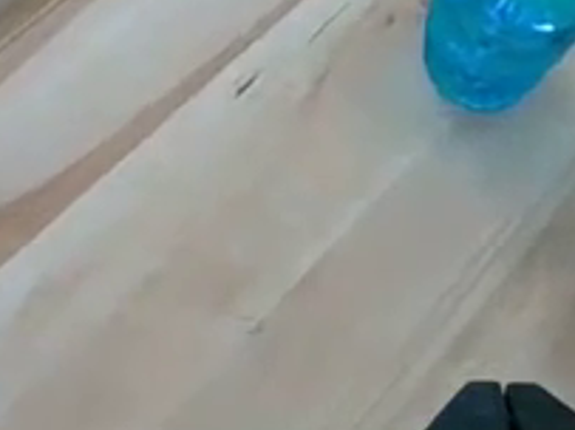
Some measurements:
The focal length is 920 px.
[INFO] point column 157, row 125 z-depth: 40.1 cm
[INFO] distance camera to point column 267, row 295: 37.9 cm
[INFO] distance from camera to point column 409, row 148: 40.3 cm
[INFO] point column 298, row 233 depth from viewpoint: 38.8 cm
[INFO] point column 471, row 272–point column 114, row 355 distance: 14.9 cm
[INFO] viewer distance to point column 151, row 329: 37.3 cm
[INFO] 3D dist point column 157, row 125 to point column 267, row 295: 8.7 cm
